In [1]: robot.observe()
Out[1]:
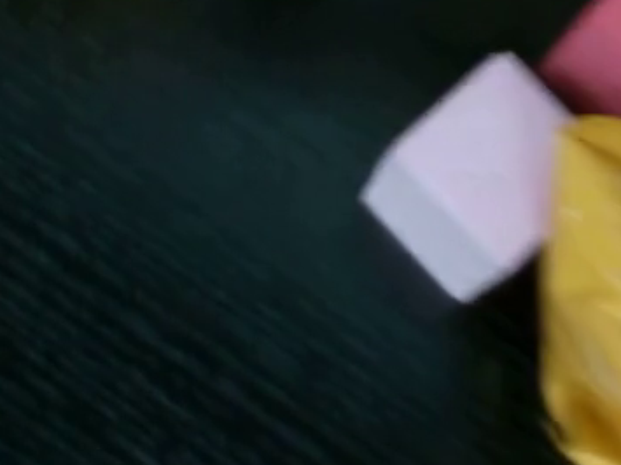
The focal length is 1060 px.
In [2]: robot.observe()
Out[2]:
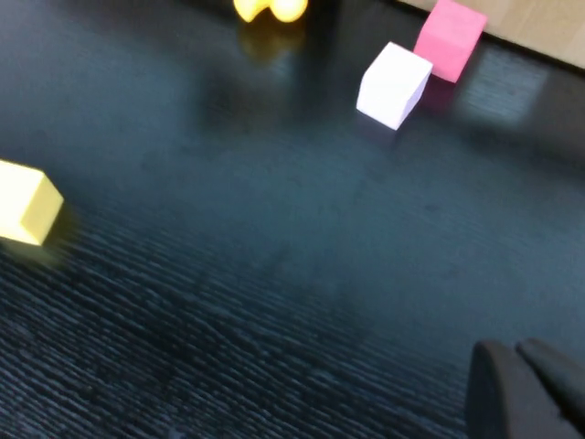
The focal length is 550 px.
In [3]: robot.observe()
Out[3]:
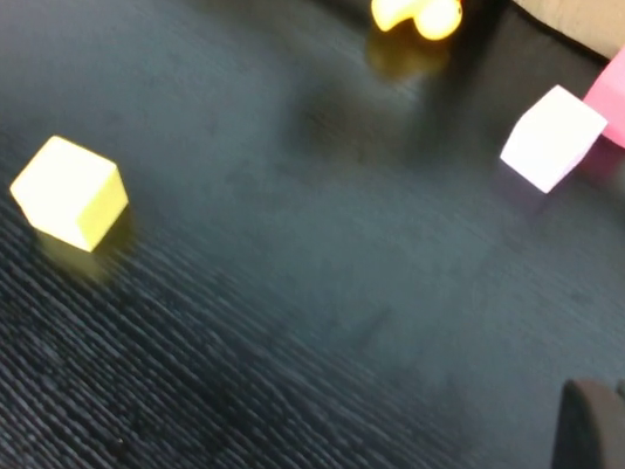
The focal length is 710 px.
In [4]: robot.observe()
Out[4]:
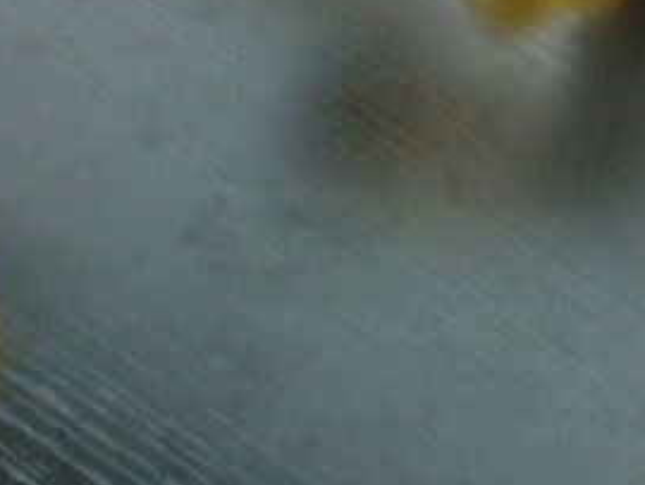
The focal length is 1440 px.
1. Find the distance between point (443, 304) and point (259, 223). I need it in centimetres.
5.5
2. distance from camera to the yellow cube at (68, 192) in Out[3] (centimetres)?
33.7
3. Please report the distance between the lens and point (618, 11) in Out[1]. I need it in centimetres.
24.7
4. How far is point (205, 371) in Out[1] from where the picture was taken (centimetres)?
24.3
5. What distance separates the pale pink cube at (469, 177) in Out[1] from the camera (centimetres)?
22.8
